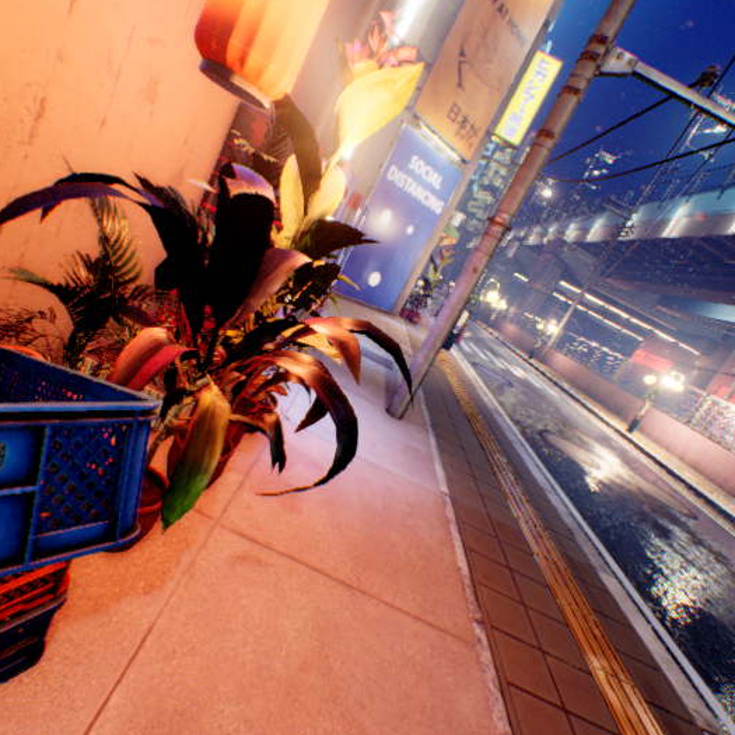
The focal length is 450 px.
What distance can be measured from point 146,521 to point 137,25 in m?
2.18

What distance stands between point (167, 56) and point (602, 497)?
7720 millimetres

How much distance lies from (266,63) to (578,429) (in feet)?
41.2

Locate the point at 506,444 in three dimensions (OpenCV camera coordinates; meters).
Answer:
(1.95, 1.07, 6.44)

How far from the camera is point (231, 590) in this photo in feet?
6.55

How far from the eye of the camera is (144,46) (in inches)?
80.3

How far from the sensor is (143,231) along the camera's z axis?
2827mm

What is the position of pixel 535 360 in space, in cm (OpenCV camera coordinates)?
(1001, -48, 2711)

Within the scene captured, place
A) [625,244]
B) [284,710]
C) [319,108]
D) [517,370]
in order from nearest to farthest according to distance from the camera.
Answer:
[284,710]
[319,108]
[517,370]
[625,244]

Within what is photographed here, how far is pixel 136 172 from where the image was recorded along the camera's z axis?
96.6 inches

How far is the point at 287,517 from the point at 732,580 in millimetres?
7085

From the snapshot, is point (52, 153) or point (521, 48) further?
point (521, 48)

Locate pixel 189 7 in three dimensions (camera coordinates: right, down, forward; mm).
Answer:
(-913, -1847, 2196)

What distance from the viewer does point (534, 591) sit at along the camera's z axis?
10.6 feet

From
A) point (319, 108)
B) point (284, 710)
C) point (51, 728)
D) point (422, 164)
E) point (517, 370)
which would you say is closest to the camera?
point (51, 728)

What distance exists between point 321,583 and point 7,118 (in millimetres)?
2391

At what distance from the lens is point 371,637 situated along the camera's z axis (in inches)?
84.6

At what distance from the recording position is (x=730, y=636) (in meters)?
4.73

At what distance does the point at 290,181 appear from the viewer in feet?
8.08

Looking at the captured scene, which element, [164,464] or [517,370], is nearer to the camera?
[164,464]

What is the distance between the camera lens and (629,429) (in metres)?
15.1

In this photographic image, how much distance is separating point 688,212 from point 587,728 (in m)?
29.3

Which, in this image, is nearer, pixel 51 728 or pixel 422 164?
pixel 51 728
